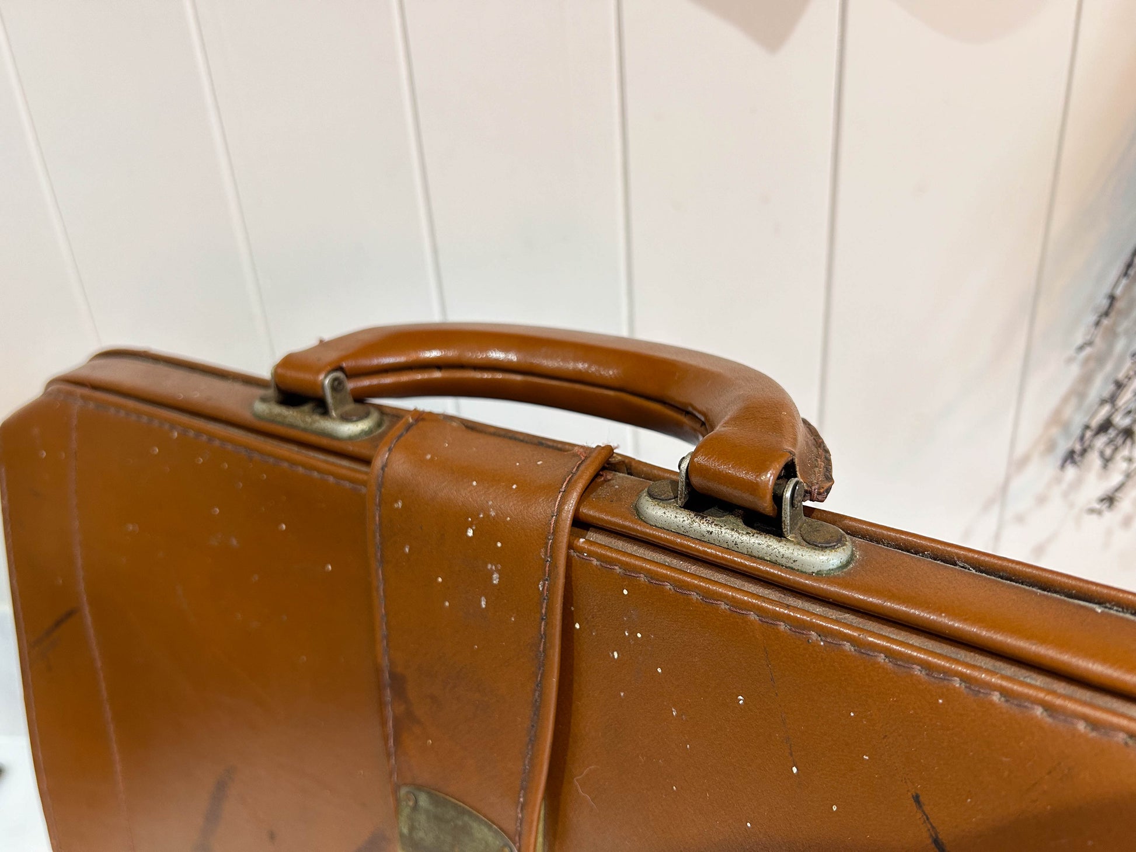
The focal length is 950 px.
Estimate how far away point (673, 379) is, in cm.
25.9
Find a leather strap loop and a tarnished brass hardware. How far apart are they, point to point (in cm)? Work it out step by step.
Leather strap loop: pixel (592, 387), depth ≈ 27.0 cm
Tarnished brass hardware: pixel (742, 526), depth ≈ 21.0 cm
Gap across the image ≈ 4.6 cm
Depth gap = 27.0 - 21.0 = 6.0 cm
Total distance = sqrt(gap across the image^2 + depth gap^2) = sqrt(4.6^2 + 6.0^2) = 7.6 cm
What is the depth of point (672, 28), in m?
0.32
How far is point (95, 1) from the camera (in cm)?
35.3
